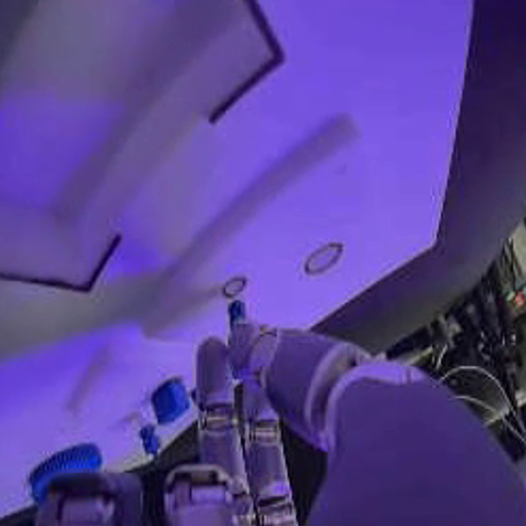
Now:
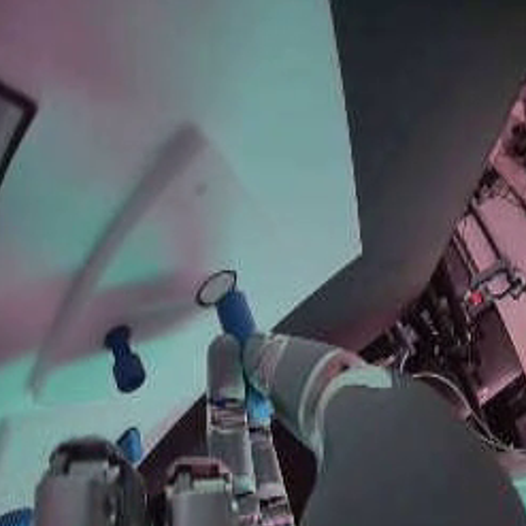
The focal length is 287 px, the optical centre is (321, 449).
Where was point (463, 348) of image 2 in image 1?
[507, 347]
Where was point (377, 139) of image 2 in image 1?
[471, 151]
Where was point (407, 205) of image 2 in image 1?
[480, 208]
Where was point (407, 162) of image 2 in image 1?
[488, 172]
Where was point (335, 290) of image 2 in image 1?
[404, 276]
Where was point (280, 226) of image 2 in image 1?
[381, 212]
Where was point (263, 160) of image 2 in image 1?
[386, 155]
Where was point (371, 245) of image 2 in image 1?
[443, 239]
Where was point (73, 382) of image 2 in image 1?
[181, 321]
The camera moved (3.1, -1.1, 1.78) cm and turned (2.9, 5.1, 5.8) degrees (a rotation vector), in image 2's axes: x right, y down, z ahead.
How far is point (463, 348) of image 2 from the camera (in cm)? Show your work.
Match in image 1: (507, 347)
Lens distortion: too large to triangulate
Depth: about 53.9 cm
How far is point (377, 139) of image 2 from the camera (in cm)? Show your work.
Match in image 1: (471, 151)
Lens distortion: too large to triangulate
Depth: about 10.8 cm
